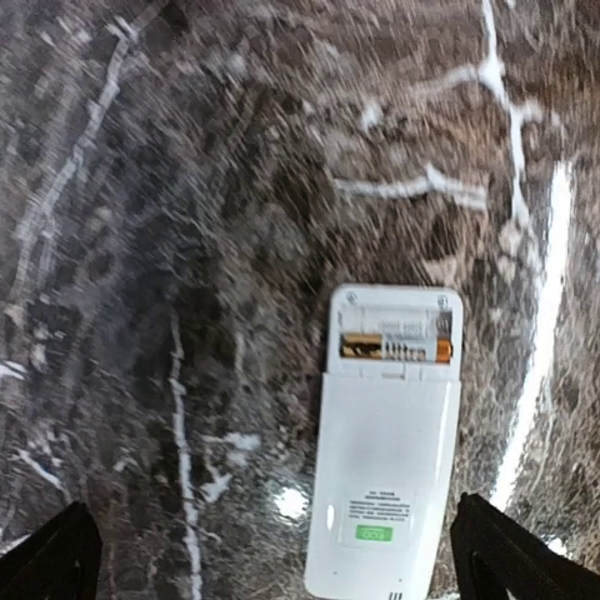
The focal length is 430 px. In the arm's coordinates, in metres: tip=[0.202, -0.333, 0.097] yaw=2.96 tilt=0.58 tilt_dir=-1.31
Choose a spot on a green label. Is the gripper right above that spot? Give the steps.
Green label: pixel (365, 531)
Where the gripper would land: (326, 454)
Error right in the picture ≈ 0.017 m
Error up in the picture ≈ -0.035 m
Picture right, in the arm's axes = (cos(yaw), sin(yaw)) = (cos(2.96), sin(2.96)) = (-0.984, 0.181)
Picture up, in the arm's axes = (-sin(yaw), cos(yaw)) = (-0.181, -0.984)
Move = error right · picture right + error up · picture up = 0.017 · (-0.984, 0.181) + (-0.035) · (-0.181, -0.984) = (-0.010, 0.038) m
Target = tip + move = (0.202, -0.333) + (-0.010, 0.038) = (0.192, -0.295) m
Length of the move = √((-0.010)² + 0.038²) = 0.039 m
Lined up (within 0.02 m)? 0.039 ≥ 0.02, so no
